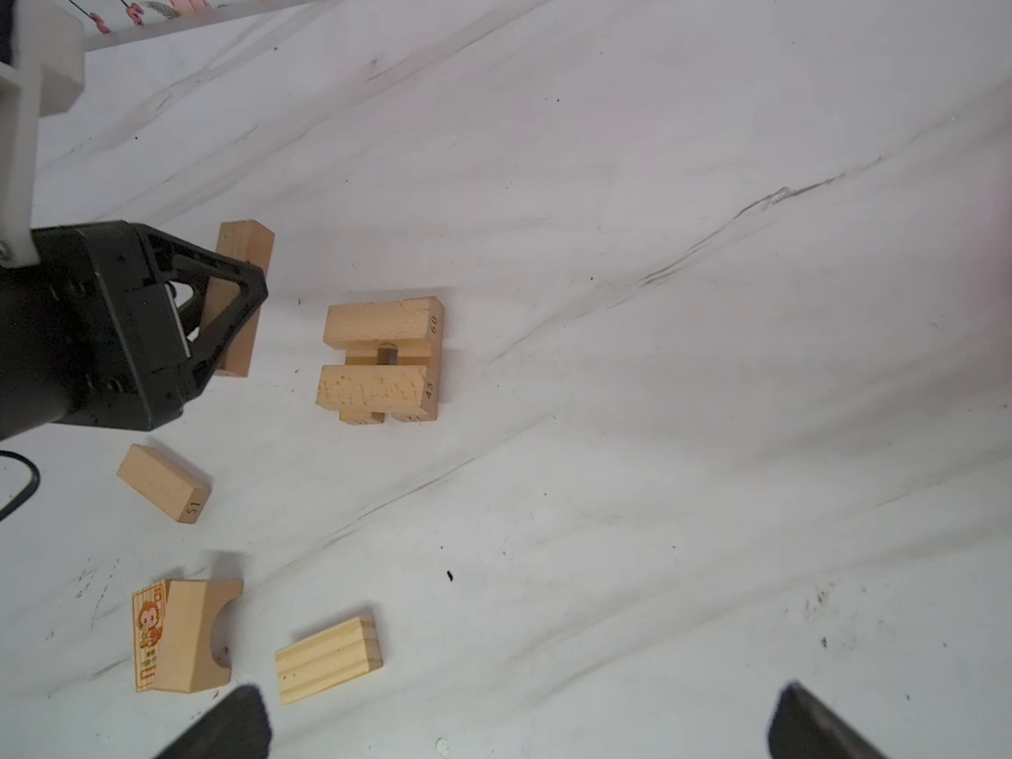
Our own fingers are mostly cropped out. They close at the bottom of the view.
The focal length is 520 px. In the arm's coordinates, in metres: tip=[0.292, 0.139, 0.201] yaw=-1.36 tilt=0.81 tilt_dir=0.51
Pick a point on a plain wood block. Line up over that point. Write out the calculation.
Plain wood block: at (165, 485)
Where the gripper would land: (619, 632)
Error right in the picture ≈ -0.307 m
Error up in the picture ≈ 0.088 m
Picture right, in the arm's axes = (cos(yaw), sin(yaw)) = (cos(-1.36), sin(-1.36)) = (0.209, -0.978)
Picture up, in the arm's axes = (-sin(yaw), cos(yaw)) = (0.978, 0.209)
Move = error right × picture right + error up × picture up = -0.307 × (0.209, -0.978) + 0.088 × (0.978, 0.209) = (0.022, 0.319) m
Target = tip + move = (0.292, 0.139) + (0.022, 0.319) = (0.314, 0.458) m
Length of the move = √(0.022² + 0.319²) = 0.320 m
Lined up before moving (within 0.02 m)? 0.320 ≥ 0.02, so no
